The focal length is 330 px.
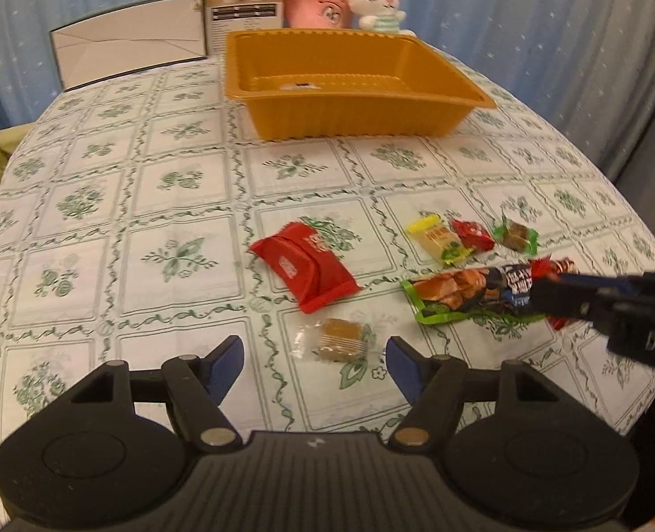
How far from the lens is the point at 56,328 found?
0.158m

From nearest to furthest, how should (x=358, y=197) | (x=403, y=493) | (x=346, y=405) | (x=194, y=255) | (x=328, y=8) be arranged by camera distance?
(x=403, y=493) < (x=346, y=405) < (x=194, y=255) < (x=358, y=197) < (x=328, y=8)

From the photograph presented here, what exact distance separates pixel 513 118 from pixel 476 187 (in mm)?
245

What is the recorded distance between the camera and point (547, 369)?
178mm

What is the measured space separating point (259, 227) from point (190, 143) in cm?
13.6

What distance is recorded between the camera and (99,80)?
389mm

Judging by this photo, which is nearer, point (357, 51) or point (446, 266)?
point (446, 266)

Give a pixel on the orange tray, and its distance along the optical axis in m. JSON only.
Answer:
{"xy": [346, 92], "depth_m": 0.245}

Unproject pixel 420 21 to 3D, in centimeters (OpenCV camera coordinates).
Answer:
(25.1, -64.0, 66.8)

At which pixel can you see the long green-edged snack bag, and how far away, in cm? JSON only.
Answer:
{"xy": [466, 292], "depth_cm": 18.3}

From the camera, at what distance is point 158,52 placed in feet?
1.311

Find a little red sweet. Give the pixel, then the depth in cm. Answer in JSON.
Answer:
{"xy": [471, 236], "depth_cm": 22.2}

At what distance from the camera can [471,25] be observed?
66.8cm

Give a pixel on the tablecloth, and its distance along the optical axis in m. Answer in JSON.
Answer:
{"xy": [102, 230], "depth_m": 0.211}

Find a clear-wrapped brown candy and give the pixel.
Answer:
(335, 345)

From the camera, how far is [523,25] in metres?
0.617

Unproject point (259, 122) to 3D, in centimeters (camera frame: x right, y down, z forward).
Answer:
(-5.9, -12.6, 26.9)

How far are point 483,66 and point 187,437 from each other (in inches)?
41.62

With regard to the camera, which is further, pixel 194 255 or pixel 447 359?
pixel 194 255

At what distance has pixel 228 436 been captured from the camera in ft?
0.198

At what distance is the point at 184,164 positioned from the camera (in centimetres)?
26.4

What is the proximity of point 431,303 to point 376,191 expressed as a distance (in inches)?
4.49

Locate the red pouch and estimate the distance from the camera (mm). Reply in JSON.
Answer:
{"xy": [309, 269], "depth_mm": 181}
